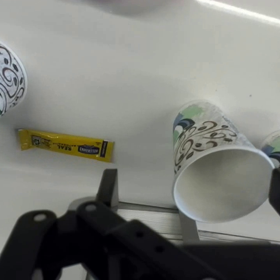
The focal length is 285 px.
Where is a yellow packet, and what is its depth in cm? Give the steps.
Location: (67, 145)
Opposite edges: (18, 138), (112, 152)
Size in pixels = √((112 - 18)² + (152 - 138)²) = 95 px
Actual size ≈ 11.3 cm
Distance = focal length × actual size / size in pixels = 285 × 11.3 / 95 = 33.9 cm
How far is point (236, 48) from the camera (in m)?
0.291
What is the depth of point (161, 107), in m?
0.327
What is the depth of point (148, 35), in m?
0.283
